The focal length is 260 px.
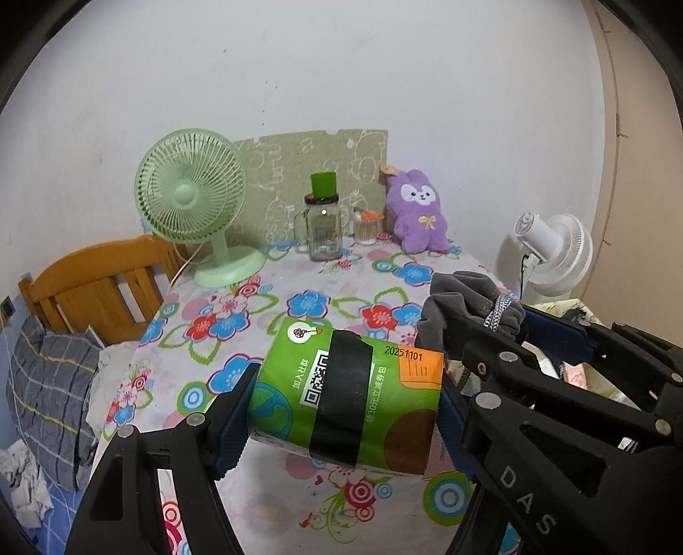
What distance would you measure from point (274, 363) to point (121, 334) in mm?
964

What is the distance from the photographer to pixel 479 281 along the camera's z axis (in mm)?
132

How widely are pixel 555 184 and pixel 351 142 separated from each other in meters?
0.806

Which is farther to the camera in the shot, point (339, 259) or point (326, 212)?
point (339, 259)

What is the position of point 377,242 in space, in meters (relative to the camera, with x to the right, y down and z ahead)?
(0.084, -0.141, 0.651)

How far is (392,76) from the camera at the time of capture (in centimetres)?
47.3

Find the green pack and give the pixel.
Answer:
(350, 397)

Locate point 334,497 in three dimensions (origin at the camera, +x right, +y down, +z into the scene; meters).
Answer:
(-0.009, 0.185, 0.194)

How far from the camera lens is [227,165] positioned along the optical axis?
14.43 inches

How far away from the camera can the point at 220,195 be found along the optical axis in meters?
0.389

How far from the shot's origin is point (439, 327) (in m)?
0.126

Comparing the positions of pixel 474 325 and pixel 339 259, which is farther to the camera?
pixel 339 259

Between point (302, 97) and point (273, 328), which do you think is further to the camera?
point (302, 97)

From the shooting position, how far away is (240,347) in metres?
0.365

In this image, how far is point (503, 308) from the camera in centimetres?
11.5

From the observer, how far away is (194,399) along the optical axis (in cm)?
28.4

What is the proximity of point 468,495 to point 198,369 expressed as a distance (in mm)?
371

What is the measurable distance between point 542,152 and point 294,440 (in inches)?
41.64
